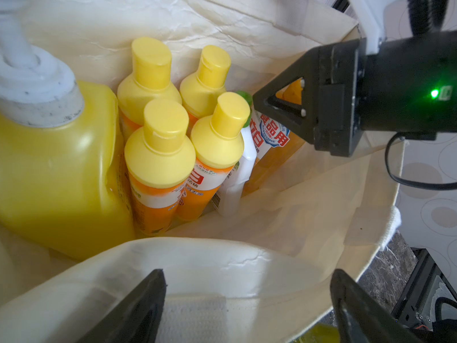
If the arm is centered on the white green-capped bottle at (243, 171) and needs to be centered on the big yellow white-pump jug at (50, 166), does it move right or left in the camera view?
Left.

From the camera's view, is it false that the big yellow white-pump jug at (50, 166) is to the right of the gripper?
Yes.

